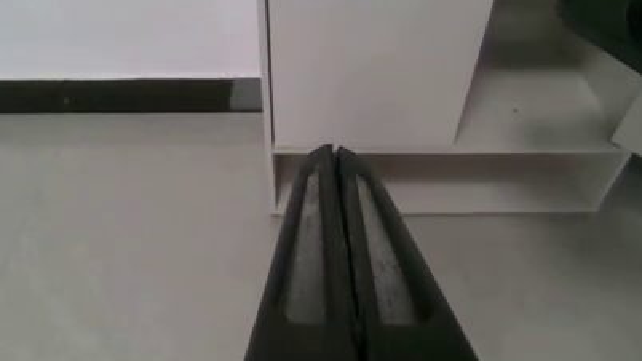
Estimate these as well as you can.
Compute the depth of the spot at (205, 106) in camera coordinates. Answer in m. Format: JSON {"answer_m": 0.86}
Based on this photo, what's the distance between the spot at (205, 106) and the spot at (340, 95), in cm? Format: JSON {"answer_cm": 36}
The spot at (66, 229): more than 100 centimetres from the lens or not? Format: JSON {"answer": false}
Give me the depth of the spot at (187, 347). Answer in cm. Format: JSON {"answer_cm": 59}
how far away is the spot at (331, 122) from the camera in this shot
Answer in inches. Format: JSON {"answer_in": 24}
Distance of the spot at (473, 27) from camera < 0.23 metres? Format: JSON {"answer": false}
